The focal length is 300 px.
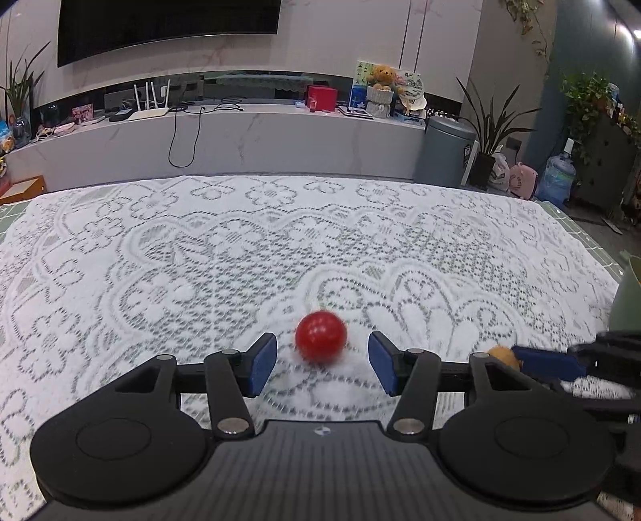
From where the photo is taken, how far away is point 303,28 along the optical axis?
116.4 cm

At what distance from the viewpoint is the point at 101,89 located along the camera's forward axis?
3.623ft

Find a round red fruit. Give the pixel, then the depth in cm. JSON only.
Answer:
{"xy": [321, 336], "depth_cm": 16.8}

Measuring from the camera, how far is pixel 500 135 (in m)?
1.491

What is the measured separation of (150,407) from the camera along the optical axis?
0.060m

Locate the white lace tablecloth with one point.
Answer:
(200, 256)

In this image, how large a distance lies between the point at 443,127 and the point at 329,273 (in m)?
1.300

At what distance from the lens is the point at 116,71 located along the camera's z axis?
3.446 ft

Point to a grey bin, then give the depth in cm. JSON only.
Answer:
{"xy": [445, 150], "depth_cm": 126.4}

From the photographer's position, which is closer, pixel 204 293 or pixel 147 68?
pixel 204 293

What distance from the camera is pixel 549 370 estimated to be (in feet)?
0.439

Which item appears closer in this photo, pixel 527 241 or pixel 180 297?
pixel 180 297

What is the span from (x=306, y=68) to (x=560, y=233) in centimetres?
144.7

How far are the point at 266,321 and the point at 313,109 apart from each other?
1383mm

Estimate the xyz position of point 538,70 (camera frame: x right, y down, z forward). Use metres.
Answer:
(1.596, -1.453, 1.391)

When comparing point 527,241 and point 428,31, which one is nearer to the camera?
point 527,241

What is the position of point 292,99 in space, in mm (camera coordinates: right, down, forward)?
(-164, -927, 1463)

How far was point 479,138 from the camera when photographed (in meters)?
1.604

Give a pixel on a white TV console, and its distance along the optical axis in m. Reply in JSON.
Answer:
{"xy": [240, 140], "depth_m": 1.272}

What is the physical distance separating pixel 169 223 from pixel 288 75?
57.96 inches

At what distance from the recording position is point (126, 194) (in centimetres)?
31.6
